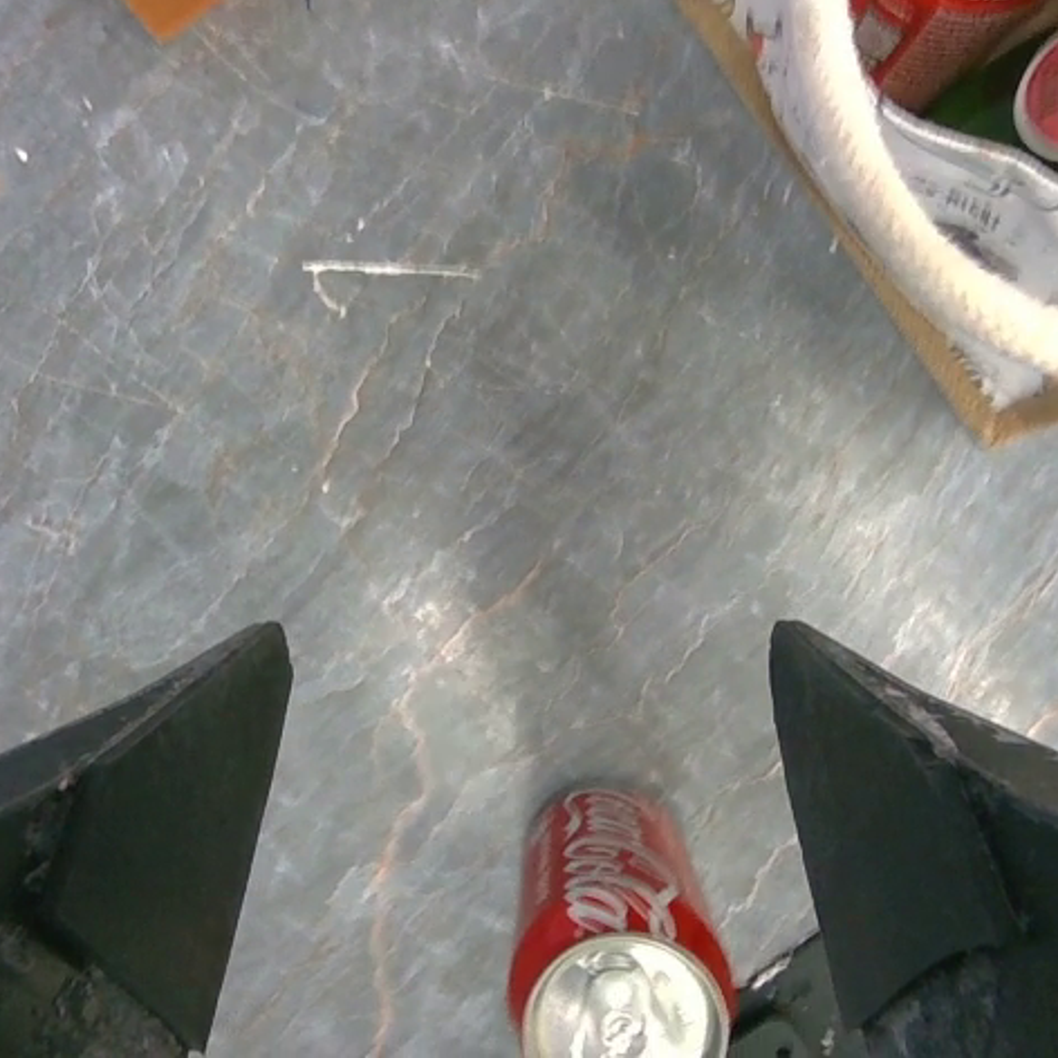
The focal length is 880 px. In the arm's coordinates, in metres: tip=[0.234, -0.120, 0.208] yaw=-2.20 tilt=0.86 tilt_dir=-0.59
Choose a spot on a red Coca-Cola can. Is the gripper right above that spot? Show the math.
Red Coca-Cola can: pixel (622, 967)
Going straight down, the gripper lands at: (554, 559)
Offset right in the picture ≈ 0.020 m
Offset up in the picture ≈ -0.102 m
Picture right, in the arm's axes = (cos(yaw), sin(yaw)) = (cos(-2.20), sin(-2.20)) = (-0.589, -0.808)
Picture up, in the arm's axes = (-sin(yaw), cos(yaw)) = (0.808, -0.589)
Move = offset right × picture right + offset up × picture up = 0.020 × (-0.589, -0.808) + (-0.102) × (0.808, -0.589) = (-0.094, 0.044) m
Target = tip + move = (0.234, -0.120) + (-0.094, 0.044) = (0.140, -0.076) m
Distance to move = √((-0.094)² + 0.044²) = 0.104 m
Lined up (within 0.02 m)? 0.104 ≥ 0.02, so no
